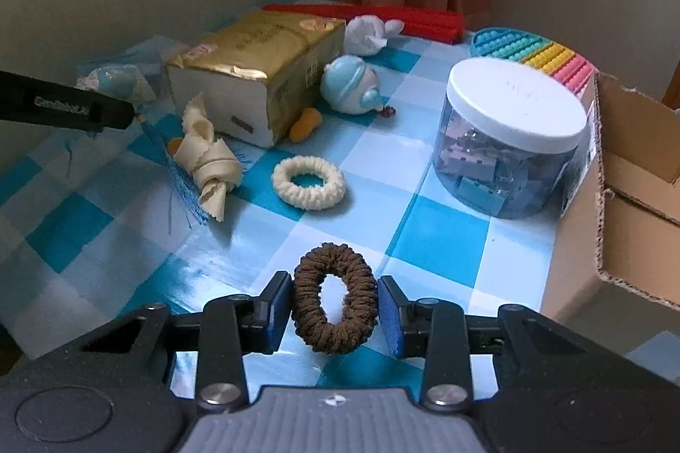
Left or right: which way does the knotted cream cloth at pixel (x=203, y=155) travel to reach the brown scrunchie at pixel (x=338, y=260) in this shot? Right
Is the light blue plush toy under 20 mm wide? Nope
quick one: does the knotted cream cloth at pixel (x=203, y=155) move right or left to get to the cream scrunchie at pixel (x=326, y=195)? Right
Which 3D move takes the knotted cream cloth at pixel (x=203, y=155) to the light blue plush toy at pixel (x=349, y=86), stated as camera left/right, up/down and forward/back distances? Right 89 mm, up 61 mm, forward 74 mm
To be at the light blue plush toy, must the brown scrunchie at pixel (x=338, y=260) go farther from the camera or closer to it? Farther
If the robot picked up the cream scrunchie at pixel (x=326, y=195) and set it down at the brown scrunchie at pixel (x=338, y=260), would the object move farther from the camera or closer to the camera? Closer
